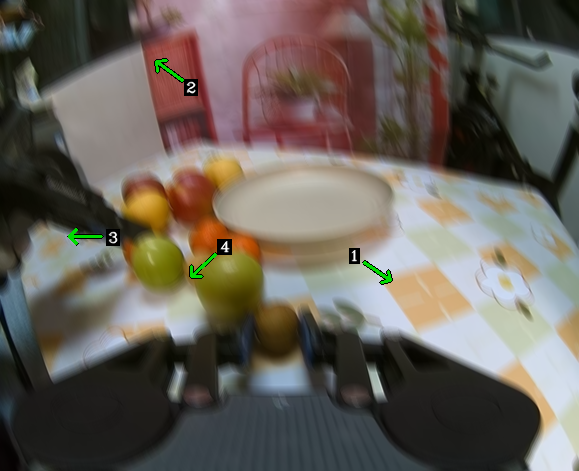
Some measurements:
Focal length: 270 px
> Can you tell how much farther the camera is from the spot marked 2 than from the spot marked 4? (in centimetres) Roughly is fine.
51 centimetres
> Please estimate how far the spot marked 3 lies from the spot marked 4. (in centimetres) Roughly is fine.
32 centimetres
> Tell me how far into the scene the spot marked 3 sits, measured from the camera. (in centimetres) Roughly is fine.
35 centimetres
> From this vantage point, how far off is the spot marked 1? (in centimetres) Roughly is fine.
20 centimetres
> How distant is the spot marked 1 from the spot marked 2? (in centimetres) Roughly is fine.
102 centimetres
